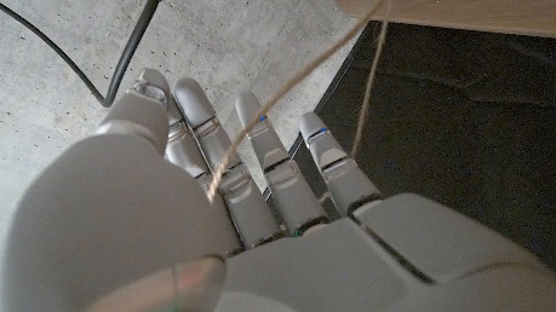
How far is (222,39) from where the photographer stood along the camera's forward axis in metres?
0.76

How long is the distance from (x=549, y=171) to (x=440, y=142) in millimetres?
149

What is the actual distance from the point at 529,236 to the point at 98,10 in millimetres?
883

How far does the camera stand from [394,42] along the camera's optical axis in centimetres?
74.5

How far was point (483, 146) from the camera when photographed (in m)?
0.48

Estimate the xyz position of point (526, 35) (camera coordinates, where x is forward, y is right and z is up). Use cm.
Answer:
(51.0, 38.3, 17.1)

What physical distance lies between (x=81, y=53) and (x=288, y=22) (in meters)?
0.56

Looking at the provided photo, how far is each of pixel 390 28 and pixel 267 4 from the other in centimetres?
32.7

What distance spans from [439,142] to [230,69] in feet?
1.79

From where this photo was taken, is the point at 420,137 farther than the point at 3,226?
No

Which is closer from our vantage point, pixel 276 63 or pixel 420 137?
pixel 420 137

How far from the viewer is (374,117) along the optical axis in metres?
0.69

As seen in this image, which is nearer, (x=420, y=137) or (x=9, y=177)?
(x=420, y=137)

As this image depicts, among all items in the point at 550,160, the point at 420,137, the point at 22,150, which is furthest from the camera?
the point at 22,150

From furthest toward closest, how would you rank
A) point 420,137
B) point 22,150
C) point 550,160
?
point 22,150, point 420,137, point 550,160

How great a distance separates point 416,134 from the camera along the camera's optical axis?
584 mm

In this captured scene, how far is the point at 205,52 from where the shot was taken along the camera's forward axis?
75.3 cm

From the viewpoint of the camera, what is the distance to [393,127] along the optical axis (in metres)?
0.64

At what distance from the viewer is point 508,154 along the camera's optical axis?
45.3 cm

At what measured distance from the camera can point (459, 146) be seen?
1.672 feet

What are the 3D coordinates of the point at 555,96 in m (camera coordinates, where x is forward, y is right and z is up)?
(0.445, 0.373, 0.073)

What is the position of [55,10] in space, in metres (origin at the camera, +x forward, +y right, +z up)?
(0.576, -0.521, 0.314)

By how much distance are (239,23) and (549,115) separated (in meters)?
0.64
